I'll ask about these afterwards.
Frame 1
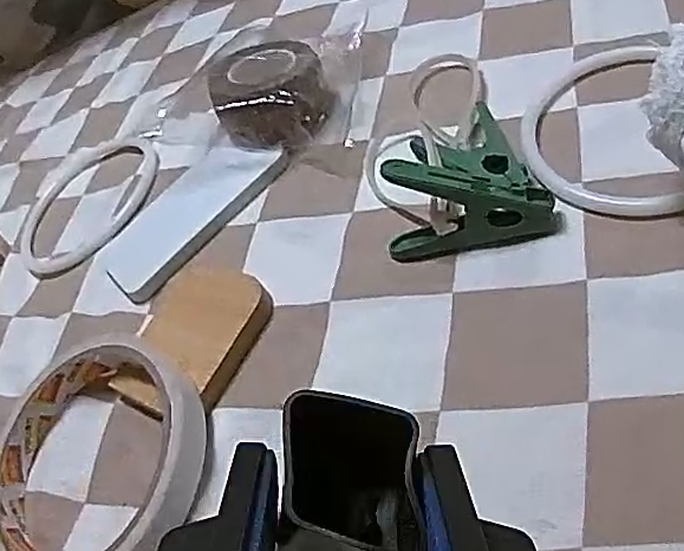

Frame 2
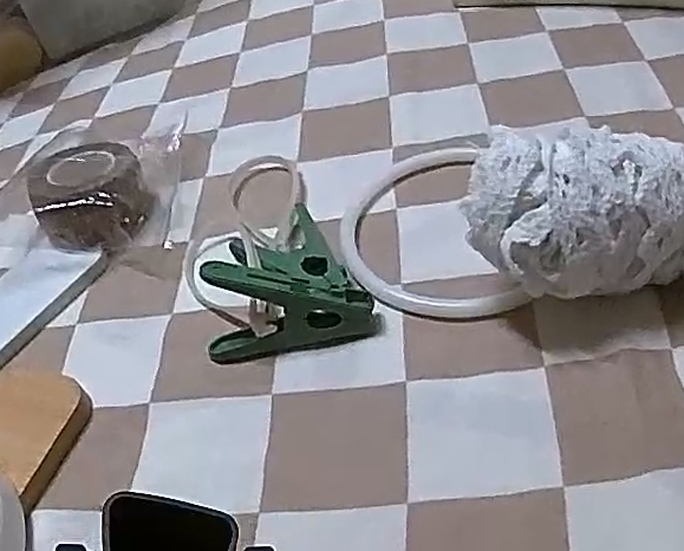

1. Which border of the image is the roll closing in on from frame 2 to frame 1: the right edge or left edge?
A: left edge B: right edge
B
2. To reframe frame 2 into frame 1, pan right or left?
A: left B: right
A
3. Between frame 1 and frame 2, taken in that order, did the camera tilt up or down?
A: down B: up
B
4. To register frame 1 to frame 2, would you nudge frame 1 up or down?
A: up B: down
B
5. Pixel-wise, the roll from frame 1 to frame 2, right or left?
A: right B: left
B
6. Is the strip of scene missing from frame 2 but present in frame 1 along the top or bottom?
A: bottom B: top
A
